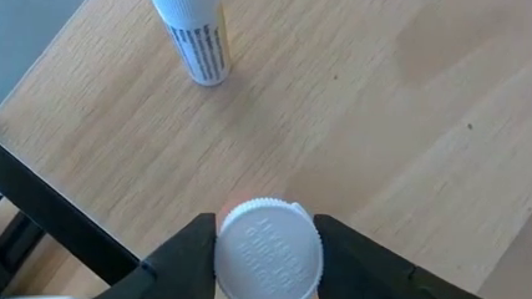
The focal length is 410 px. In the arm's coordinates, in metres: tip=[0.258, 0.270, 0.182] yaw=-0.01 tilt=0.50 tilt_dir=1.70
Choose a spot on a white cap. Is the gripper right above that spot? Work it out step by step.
White cap: at (266, 257)
Spot straight below the gripper: (271, 234)
Gap right in the picture: about -0.002 m
Gap up in the picture: about -0.005 m
Picture right, in the arm's axes = (cos(yaw), sin(yaw)) = (cos(-0.01), sin(-0.01)) = (1.000, -0.010)
Picture up, in the arm's axes = (-sin(yaw), cos(yaw)) = (0.010, 1.000)
Move = gap right * picture right + gap up * picture up = -0.002 * (1.000, -0.010) + (-0.005) * (0.010, 1.000) = (-0.002, -0.005) m
Target = tip + move = (0.258, 0.270) + (-0.002, -0.005) = (0.256, 0.265) m
Length of the move = sqrt((-0.002)^2 + (-0.005)^2) = 0.005 m
Lined up (within 0.02 m)? 0.005 < 0.02, so yes
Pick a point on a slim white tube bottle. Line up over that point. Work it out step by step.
Slim white tube bottle: at (186, 5)
Spot straight below the gripper: (271, 234)
Gap right in the picture: about -0.021 m
Gap up in the picture: about 0.056 m
Picture right, in the arm's axes = (cos(yaw), sin(yaw)) = (cos(-0.01), sin(-0.01)) = (1.000, -0.010)
Picture up, in the arm's axes = (-sin(yaw), cos(yaw)) = (0.010, 1.000)
Move = gap right * picture right + gap up * picture up = -0.021 * (1.000, -0.010) + 0.056 * (0.010, 1.000) = (-0.020, 0.056) m
Target = tip + move = (0.258, 0.270) + (-0.020, 0.056) = (0.238, 0.326) m
Length of the move = sqrt((-0.020)^2 + 0.056^2) = 0.059 m
Lined up to begin with (within 0.02 m)? 0.059 >= 0.02, so no
